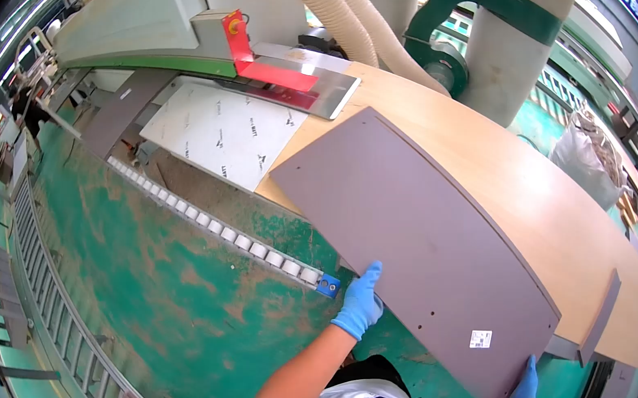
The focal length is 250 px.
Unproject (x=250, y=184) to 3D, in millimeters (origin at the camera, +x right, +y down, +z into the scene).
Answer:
(-167, -36, 595)

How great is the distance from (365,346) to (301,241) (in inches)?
28.76

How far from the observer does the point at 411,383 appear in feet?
3.577

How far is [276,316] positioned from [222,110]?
1.111m

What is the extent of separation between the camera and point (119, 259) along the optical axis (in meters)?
1.568

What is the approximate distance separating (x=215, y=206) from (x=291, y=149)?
3.855 feet

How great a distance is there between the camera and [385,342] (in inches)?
47.98

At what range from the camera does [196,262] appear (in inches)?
57.39

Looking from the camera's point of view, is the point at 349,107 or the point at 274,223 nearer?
the point at 349,107

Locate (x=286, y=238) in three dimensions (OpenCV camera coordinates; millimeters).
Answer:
(-192, 235, 1473)

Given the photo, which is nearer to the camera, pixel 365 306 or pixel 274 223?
pixel 365 306

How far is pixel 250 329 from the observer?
1282mm

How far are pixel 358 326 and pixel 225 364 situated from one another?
1.295 metres

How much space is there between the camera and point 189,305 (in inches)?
52.32

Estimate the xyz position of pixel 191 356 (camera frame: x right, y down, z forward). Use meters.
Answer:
(-0.810, 0.968, 1.180)

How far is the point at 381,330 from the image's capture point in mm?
1256

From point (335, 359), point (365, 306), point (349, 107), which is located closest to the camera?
point (335, 359)

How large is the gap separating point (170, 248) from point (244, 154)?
1.286 meters

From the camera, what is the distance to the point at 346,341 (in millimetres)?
396

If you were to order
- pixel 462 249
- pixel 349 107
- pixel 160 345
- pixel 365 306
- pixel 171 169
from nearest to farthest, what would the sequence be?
1. pixel 365 306
2. pixel 462 249
3. pixel 349 107
4. pixel 160 345
5. pixel 171 169

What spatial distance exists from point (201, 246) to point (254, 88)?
1137 mm

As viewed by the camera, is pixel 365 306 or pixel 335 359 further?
pixel 365 306

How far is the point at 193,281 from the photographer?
4.623ft
